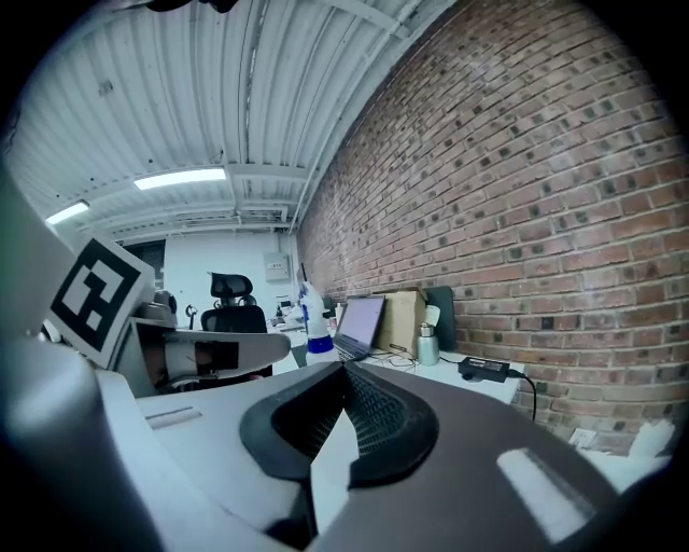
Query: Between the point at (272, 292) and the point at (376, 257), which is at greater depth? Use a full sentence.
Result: Measured from the camera, the farther of the point at (272, 292) and the point at (376, 257) is the point at (272, 292).
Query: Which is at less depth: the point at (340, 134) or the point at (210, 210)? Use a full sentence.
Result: Out of the point at (340, 134) and the point at (210, 210), closest to the camera is the point at (340, 134).
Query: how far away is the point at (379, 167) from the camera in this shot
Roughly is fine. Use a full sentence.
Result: Along the camera's viewing axis, the point at (379, 167) is 3 ft out.
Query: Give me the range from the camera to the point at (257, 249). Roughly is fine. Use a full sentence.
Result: From the lens, the point at (257, 249) is about 10 ft away.
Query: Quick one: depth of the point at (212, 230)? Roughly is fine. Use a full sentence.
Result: From the look of it, the point at (212, 230) is 9 ft from the camera.
